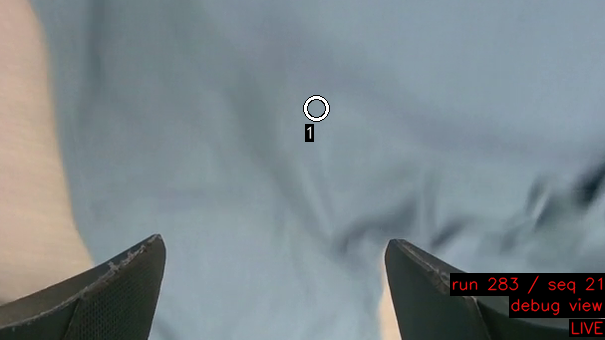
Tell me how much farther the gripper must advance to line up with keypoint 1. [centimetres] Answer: 14.3 centimetres.
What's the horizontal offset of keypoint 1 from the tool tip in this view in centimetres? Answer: Right by 2.5 centimetres.
